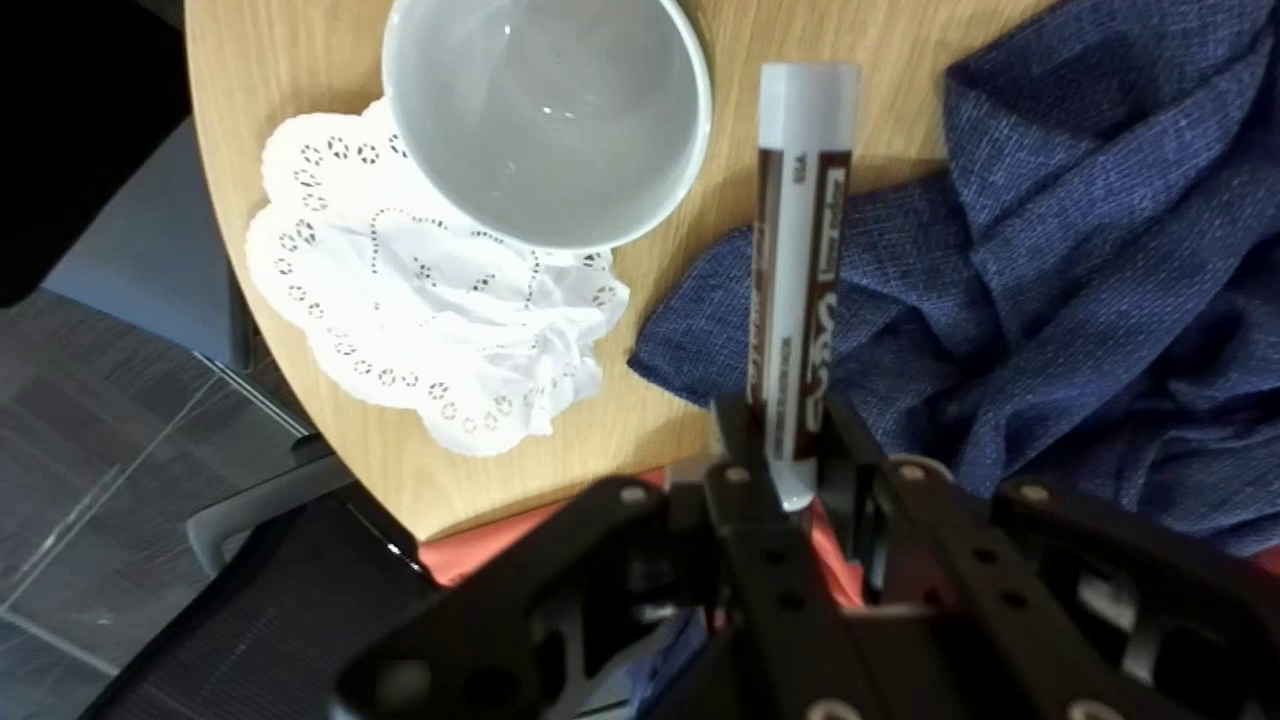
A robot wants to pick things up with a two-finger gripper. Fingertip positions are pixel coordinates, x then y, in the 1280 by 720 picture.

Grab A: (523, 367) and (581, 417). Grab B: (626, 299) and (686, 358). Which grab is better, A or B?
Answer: A

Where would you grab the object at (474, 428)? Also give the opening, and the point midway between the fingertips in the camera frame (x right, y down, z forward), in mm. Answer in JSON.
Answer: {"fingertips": [[522, 380], [572, 417]], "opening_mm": 41, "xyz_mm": [-63, 24, 469]}

